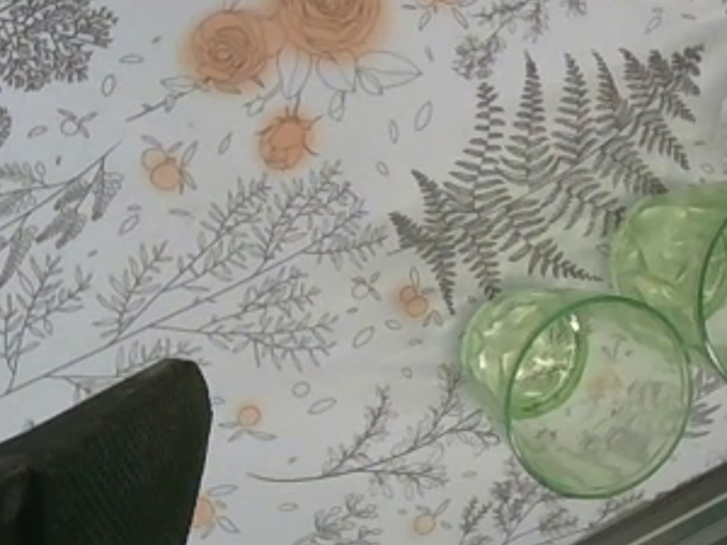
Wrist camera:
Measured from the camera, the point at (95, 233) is 359 millimetres away.
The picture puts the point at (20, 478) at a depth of 101 millimetres.
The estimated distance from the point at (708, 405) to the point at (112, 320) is 264 millimetres.
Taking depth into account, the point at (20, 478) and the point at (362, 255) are 284 millimetres apart.
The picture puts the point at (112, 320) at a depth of 365 millimetres.
